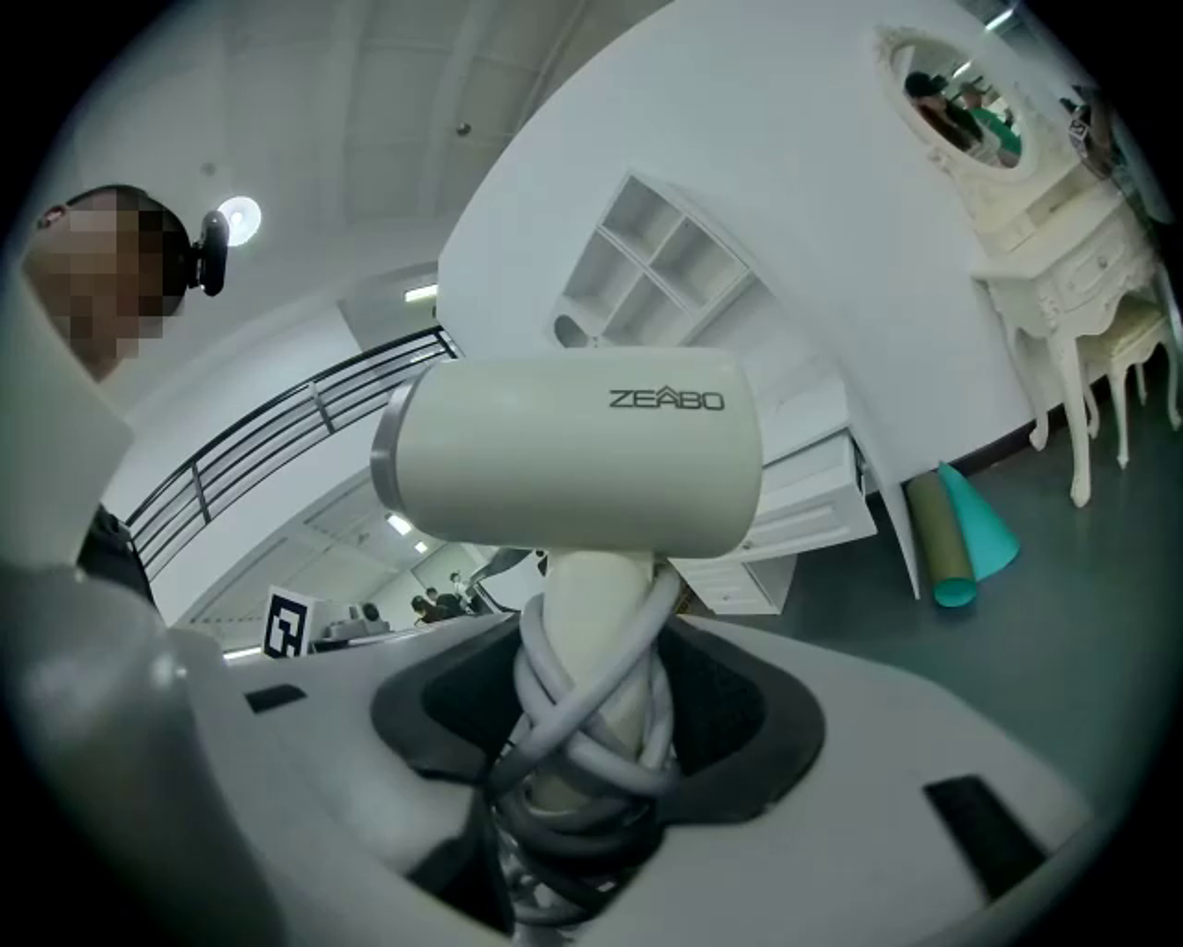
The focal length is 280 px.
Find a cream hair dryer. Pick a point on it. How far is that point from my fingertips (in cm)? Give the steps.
Where the fingertips would meet: pixel (576, 605), depth ≈ 10.7 cm
Cream hair dryer: pixel (573, 459), depth ≈ 8.0 cm
Ahead = object depth - fingertip depth = 8.0 - 10.7 = -2.7 cm
Right of the fingertips ≈ 0.1 cm
Down from the fingertips ≈ -5.7 cm
Distance = √(ahead² + right² + down²) = √((-2.7)² + 0.1² + (-5.7)²) = 6.3 cm
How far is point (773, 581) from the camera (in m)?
1.12
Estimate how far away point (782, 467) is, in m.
0.79
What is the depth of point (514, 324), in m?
2.10
